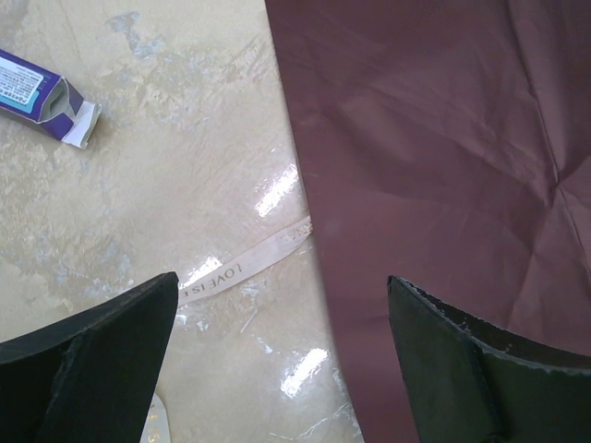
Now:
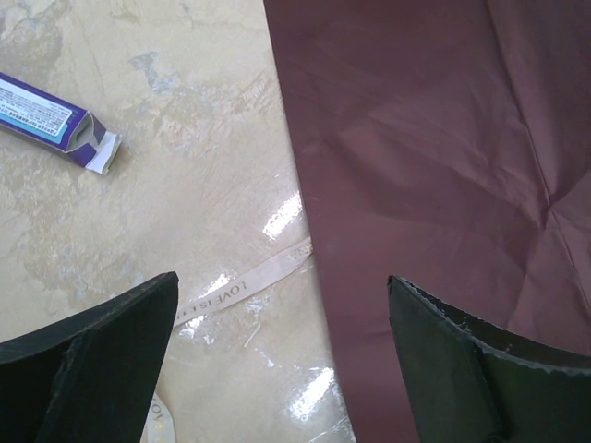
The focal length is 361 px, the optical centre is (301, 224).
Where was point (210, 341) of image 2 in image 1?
[203, 328]
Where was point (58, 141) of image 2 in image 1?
[29, 110]
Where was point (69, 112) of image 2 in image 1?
[40, 77]
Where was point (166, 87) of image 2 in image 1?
[150, 52]
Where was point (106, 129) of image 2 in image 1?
[84, 98]
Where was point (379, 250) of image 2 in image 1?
[382, 230]
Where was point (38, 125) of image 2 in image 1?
[4, 91]
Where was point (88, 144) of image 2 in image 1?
[63, 114]
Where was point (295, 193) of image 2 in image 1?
[293, 169]
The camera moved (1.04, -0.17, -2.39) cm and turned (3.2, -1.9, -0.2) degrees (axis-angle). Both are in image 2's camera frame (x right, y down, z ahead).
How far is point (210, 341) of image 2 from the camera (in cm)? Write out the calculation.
In image 1: (203, 328)
Lens distortion: small
Corrected for the turn = (203, 328) rotated by (-3.2, 1.9, 0.2) degrees = (214, 349)
Shift in y = 349 - 341 = 8 px, too small to triangulate
Depth ≈ 35.7 cm
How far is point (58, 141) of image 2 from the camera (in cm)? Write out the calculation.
In image 1: (29, 110)
Lens distortion: small
Corrected for the turn = (29, 110) rotated by (-3.2, 1.9, 0.2) degrees = (52, 133)
Shift in y = 133 - 141 = -8 px, too small to triangulate
Depth ≈ 34.2 cm
